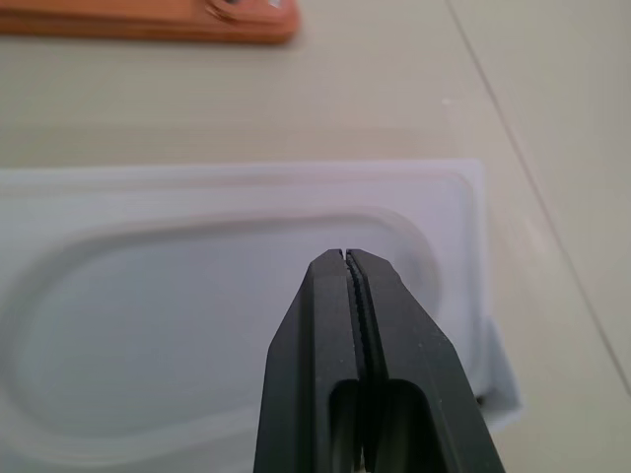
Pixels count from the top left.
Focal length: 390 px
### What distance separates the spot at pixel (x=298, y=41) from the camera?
18.9 cm

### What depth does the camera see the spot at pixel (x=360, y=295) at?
7.3 cm

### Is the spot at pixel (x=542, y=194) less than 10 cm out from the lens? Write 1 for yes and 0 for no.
0

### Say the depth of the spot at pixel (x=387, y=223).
13.7 cm

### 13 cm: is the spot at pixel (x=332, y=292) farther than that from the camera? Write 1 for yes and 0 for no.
0

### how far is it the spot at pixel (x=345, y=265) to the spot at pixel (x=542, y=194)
18.3 cm

